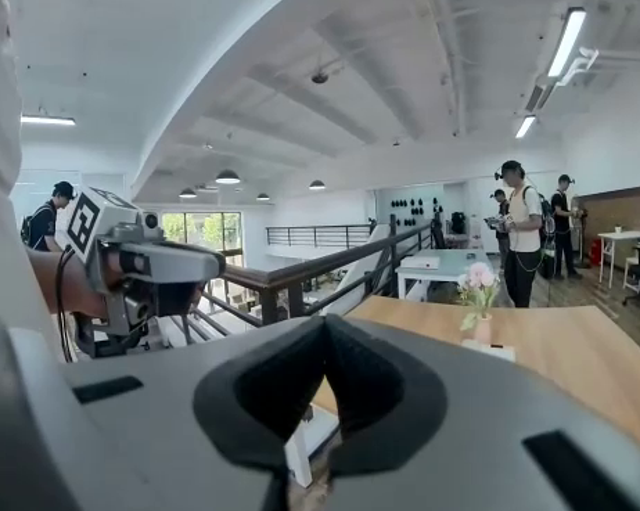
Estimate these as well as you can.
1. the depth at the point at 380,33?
Roughly 172 cm.
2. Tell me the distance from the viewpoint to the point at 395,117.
Estimated at 384 cm.
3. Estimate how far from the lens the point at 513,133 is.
That's 366 cm.
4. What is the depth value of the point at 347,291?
Around 132 cm.
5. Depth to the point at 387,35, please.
It's 173 cm away.
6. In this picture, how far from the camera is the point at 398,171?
The point at 398,171 sits about 576 cm away.
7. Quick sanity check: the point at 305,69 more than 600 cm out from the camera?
No.
